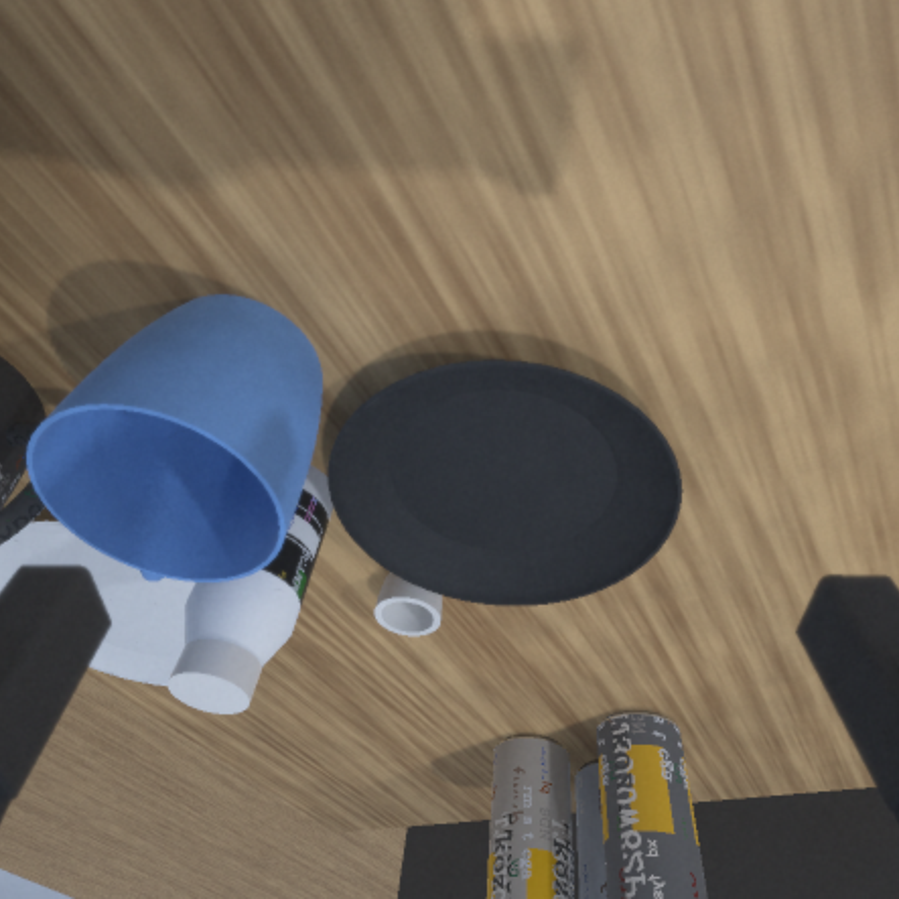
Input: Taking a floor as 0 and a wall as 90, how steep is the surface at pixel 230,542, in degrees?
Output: 89 deg
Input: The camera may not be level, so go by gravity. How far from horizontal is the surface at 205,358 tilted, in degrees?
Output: 87 deg
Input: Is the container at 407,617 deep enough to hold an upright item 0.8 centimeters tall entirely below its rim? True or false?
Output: true
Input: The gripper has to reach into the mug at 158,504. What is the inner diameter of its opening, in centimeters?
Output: 7.9 centimeters
